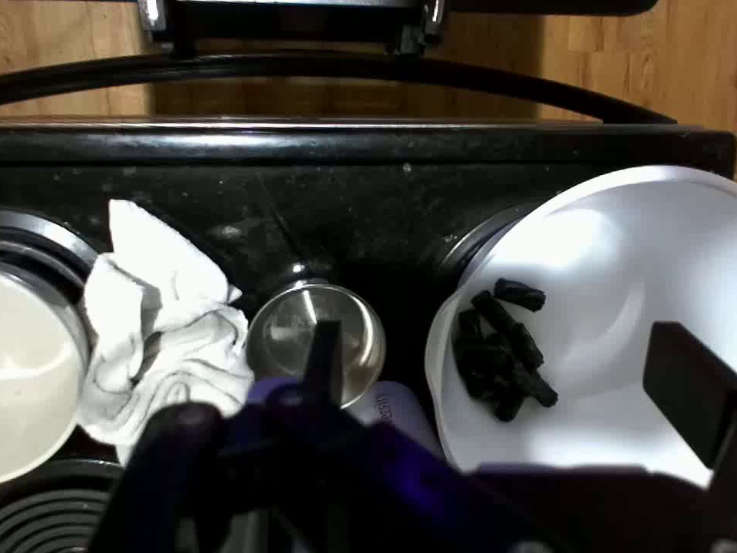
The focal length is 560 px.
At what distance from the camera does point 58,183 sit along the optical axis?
16.22 inches

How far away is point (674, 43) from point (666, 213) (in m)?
1.255

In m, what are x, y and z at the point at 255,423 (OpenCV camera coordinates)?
(-0.023, 0.030, 0.114)

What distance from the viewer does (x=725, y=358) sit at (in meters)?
0.430

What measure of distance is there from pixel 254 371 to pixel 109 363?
0.343ft

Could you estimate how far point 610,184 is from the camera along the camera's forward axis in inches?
12.92

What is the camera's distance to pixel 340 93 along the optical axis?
48.92 inches

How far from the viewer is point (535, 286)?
48.1cm

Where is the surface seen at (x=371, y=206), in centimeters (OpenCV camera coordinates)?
(0.3, -5.5, 44.7)

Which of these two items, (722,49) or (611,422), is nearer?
(611,422)

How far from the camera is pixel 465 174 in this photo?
1.470 feet

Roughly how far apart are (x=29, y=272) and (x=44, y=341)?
56mm

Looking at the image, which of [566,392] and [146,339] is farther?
[566,392]

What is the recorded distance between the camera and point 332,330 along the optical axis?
0.148 metres

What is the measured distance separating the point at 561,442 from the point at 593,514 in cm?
41.0

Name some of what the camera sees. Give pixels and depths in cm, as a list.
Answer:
- coil (38, 523): 47.8 cm
- stove (352, 222): 44.8 cm

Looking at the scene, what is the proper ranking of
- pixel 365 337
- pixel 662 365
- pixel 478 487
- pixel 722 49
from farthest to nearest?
pixel 722 49
pixel 365 337
pixel 662 365
pixel 478 487

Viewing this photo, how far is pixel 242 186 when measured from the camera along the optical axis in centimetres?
42.9
